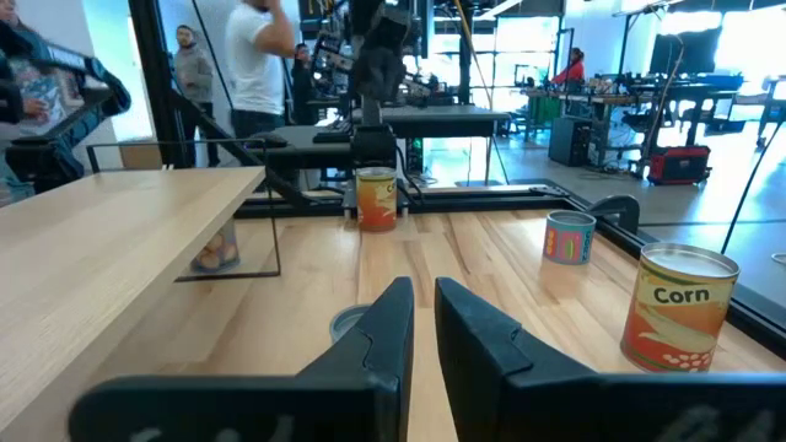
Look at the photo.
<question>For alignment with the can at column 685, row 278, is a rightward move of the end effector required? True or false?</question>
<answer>True.</answer>
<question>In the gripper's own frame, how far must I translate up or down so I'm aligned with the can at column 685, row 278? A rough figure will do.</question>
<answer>You'd move 9 cm down.</answer>
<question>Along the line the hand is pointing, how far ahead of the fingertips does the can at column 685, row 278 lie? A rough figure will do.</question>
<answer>Around 18 cm forward.</answer>
